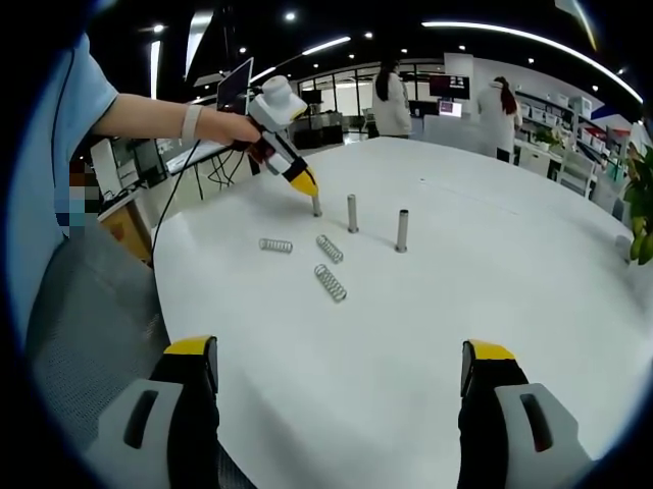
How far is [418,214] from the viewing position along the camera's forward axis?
356mm

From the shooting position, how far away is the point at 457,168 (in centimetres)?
57.8

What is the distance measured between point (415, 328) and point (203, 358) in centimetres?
17.8

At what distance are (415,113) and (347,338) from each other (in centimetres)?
536.8

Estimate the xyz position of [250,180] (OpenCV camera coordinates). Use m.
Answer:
(-0.266, -0.216, 0.618)

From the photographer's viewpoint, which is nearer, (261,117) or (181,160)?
(261,117)

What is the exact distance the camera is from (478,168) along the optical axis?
0.590 meters

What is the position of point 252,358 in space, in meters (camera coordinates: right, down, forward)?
(-0.078, 0.103, 0.175)

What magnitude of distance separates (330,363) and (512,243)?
0.327m

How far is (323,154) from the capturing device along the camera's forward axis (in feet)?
2.624

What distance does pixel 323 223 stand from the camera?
0.357 meters

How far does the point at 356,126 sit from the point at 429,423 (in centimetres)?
580.8

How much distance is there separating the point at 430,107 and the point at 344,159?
4.710 m

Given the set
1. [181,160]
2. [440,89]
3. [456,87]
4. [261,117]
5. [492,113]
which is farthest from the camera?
[440,89]

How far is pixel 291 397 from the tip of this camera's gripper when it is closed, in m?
0.074

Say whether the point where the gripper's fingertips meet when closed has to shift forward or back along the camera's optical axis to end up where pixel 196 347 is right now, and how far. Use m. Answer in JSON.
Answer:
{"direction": "back", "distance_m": 0.048}

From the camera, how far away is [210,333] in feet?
0.642

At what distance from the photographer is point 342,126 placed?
469.7 cm

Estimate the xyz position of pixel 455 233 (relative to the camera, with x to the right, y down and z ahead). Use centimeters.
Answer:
(18.8, -2.5, 30.2)

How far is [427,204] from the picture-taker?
386 millimetres

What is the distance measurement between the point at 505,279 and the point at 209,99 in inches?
268.46

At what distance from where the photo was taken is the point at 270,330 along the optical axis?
7.85 inches

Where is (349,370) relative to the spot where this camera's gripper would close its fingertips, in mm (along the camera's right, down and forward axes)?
(8, 40, 36)

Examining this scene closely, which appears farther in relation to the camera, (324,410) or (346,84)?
(346,84)

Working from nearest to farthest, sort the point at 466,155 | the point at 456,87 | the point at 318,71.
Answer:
the point at 466,155 < the point at 456,87 < the point at 318,71

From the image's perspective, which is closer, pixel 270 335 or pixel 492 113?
pixel 270 335

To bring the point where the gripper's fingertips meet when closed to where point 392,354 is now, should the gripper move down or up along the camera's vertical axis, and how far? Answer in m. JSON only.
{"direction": "down", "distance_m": 0.030}
